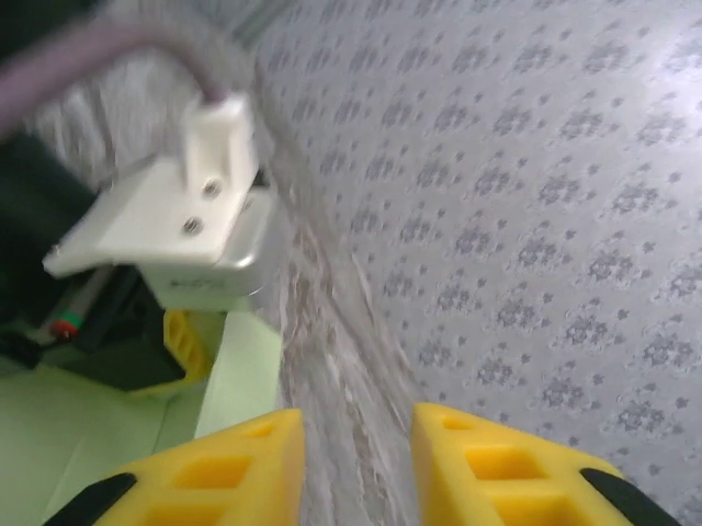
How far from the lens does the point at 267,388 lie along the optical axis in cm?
18.8

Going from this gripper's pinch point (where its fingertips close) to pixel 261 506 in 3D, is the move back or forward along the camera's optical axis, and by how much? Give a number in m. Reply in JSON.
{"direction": "back", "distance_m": 0.036}

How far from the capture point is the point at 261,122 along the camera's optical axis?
25.64 inches

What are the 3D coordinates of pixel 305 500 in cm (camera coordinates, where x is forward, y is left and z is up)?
(32.8, 3.6, -18.3)

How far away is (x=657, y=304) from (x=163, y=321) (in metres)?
0.553

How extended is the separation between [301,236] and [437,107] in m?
0.288

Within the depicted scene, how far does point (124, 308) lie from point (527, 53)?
0.614 meters

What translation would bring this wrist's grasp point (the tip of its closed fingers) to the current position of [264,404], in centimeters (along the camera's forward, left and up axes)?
(8.9, 3.8, -2.5)

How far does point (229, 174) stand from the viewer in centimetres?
15.1

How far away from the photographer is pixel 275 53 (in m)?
0.776

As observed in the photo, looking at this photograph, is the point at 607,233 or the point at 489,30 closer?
the point at 607,233

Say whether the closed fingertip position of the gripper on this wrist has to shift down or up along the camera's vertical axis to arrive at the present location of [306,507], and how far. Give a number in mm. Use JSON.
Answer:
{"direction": "down", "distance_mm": 151}

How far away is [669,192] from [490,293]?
0.795ft

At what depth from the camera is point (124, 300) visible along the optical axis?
6.52 inches

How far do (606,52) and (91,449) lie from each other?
671 millimetres

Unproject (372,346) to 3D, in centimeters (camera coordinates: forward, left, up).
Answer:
(55.6, -2.6, -10.8)

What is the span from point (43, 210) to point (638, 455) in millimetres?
634

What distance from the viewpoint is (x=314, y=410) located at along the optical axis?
39.4 cm

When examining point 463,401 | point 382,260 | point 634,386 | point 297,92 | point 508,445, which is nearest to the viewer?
point 508,445

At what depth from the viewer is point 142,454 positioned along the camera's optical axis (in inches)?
9.67

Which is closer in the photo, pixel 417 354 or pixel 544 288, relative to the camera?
pixel 544 288

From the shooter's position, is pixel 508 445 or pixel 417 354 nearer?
pixel 508 445

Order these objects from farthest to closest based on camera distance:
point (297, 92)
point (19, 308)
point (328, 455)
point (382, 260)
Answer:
1. point (297, 92)
2. point (382, 260)
3. point (328, 455)
4. point (19, 308)

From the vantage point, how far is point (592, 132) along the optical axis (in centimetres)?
54.5

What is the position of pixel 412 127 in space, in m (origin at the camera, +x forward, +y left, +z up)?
(0.655, -0.093, 0.208)

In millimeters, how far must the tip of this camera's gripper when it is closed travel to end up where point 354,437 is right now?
356

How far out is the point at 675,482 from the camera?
0.496m
